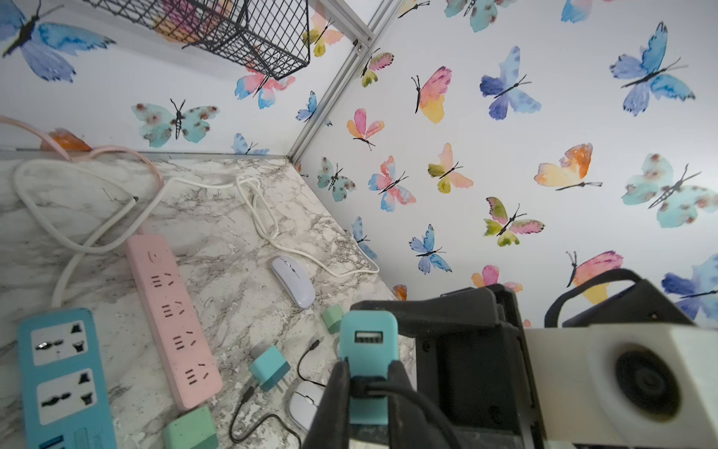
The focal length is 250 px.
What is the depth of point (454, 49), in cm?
61.9
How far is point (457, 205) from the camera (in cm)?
69.2
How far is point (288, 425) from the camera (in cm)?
36.4
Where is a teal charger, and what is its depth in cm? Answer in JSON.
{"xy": [370, 328], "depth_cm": 9.8}
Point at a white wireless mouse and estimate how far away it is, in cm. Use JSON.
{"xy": [290, 273], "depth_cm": 50.1}
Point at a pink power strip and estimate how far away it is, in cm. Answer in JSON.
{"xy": [188, 359], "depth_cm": 31.0}
